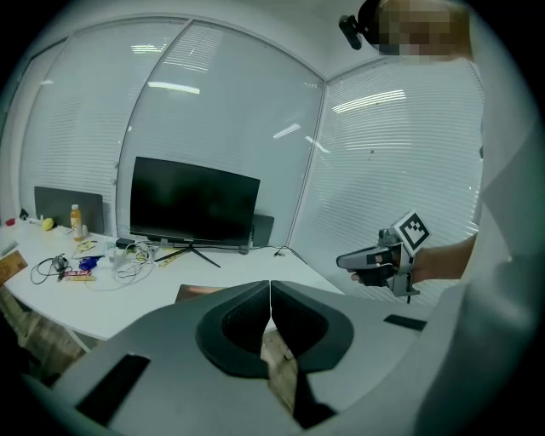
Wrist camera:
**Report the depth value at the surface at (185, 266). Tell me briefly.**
It's about 52.0 cm away.

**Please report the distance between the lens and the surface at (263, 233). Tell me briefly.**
Depth: 91.2 cm.

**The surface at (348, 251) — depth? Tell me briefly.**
66.0 cm from the camera.

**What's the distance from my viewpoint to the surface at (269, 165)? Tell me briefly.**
Roughly 84.3 cm.

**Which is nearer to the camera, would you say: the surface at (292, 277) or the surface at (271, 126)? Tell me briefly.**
The surface at (292, 277), by the look of it.

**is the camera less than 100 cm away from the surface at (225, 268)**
Yes

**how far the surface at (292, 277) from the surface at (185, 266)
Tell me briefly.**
It's about 54.8 cm.

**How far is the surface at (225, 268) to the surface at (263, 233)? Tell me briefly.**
I'd say 38.4 cm.

